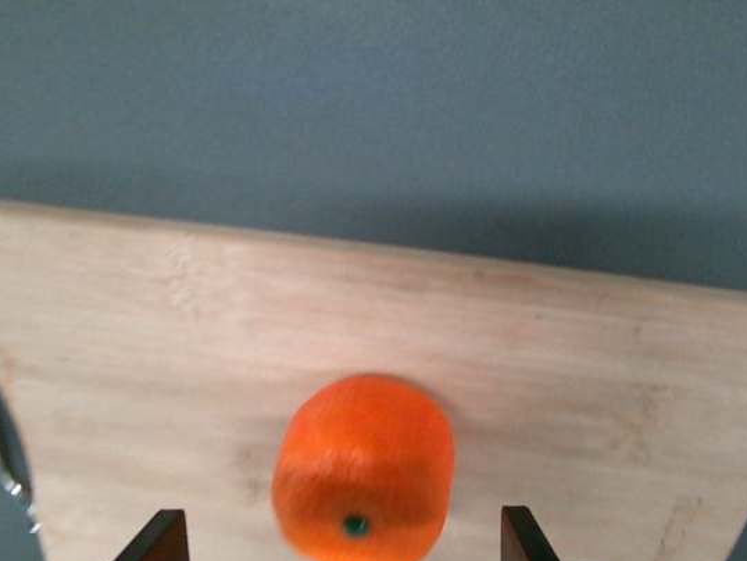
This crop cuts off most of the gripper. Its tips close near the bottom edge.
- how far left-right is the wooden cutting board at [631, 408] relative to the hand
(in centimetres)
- right: 10.7 cm
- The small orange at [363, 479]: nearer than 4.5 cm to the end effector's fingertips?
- yes
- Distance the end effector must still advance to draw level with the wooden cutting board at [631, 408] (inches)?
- 1.8 in
